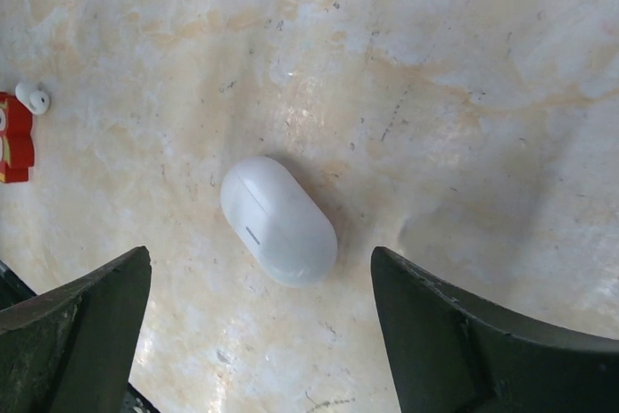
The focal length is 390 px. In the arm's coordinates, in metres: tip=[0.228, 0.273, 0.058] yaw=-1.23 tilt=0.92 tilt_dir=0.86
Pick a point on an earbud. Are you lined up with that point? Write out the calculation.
Earbud: at (33, 98)
Going straight down, the gripper lands at: (291, 243)
Error right in the picture: about -0.224 m
Error up in the picture: about 0.080 m
Picture right, in the arm's axes = (cos(yaw), sin(yaw)) = (cos(-1.23), sin(-1.23)) = (0.334, -0.942)
Picture up, in the arm's axes = (-sin(yaw), cos(yaw)) = (0.942, 0.334)
Move = error right * picture right + error up * picture up = -0.224 * (0.334, -0.942) + 0.080 * (0.942, 0.334) = (0.001, 0.238) m
Goal = tip + move = (0.228, 0.273) + (0.001, 0.238) = (0.229, 0.511) m
Length of the move = sqrt(0.001^2 + 0.238^2) = 0.238 m
Lined up (within 0.02 m)? 0.238 >= 0.02, so no
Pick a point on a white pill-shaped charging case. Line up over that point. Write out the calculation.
White pill-shaped charging case: at (283, 227)
Going straight down, the gripper lands at: (291, 243)
Error right in the picture: about -0.004 m
Error up in the picture: about 0.007 m
Picture right, in the arm's axes = (cos(yaw), sin(yaw)) = (cos(-1.23), sin(-1.23)) = (0.334, -0.942)
Picture up, in the arm's axes = (-sin(yaw), cos(yaw)) = (0.942, 0.334)
Move = error right * picture right + error up * picture up = -0.004 * (0.334, -0.942) + 0.007 * (0.942, 0.334) = (0.005, 0.006) m
Goal = tip + move = (0.228, 0.273) + (0.005, 0.006) = (0.233, 0.279) m
Length of the move = sqrt(0.005^2 + 0.006^2) = 0.008 m
Lined up to begin with (within 0.02 m)? 0.008 < 0.02, so yes
